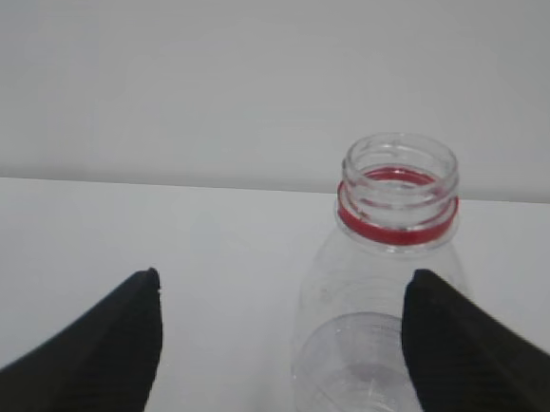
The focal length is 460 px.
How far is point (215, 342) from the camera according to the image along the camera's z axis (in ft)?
1.086

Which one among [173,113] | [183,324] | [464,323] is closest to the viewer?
[464,323]

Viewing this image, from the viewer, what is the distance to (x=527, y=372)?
2.95 inches

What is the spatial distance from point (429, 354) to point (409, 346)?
11 millimetres

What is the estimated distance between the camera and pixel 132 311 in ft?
0.331

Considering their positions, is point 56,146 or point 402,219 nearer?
point 402,219

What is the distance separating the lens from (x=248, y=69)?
41.1 centimetres

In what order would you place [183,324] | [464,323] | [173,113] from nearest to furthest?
[464,323]
[183,324]
[173,113]

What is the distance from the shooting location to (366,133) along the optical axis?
0.435 m

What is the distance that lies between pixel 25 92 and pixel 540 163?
1.624 ft

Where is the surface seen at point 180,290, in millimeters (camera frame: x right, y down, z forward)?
(-74, 66, 369)

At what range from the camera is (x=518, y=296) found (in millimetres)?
348

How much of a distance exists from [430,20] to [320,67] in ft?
0.312

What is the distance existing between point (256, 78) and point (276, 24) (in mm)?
52

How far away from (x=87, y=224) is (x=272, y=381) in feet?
0.778

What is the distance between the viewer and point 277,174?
481 millimetres

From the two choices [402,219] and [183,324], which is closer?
[402,219]

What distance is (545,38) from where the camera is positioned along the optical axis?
14.17 inches

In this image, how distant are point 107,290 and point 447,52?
0.334 meters

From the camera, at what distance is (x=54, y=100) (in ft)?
1.505

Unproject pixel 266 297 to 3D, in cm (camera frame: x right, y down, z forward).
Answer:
(-0.6, 7.0, 35.9)

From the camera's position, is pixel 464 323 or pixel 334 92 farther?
pixel 334 92

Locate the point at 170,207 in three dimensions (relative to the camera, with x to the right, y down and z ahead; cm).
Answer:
(-10.1, 0.1, 45.1)
